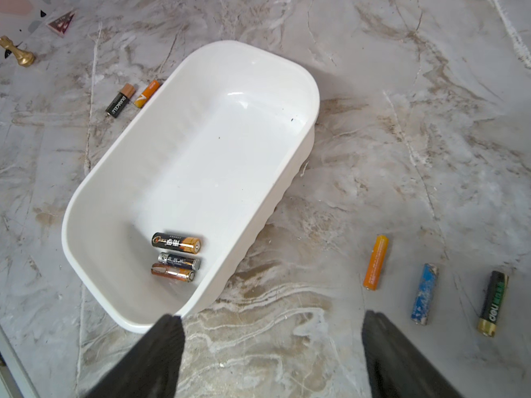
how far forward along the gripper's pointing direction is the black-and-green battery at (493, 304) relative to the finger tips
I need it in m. 0.073 metres
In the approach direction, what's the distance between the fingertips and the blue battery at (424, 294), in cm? 8.5 centimetres
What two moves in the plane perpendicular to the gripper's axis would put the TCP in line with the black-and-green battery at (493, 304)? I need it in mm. right by 157 millimetres; down by 78 millimetres
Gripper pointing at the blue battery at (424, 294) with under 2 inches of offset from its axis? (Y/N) N
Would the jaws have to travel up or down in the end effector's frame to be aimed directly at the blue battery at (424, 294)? down
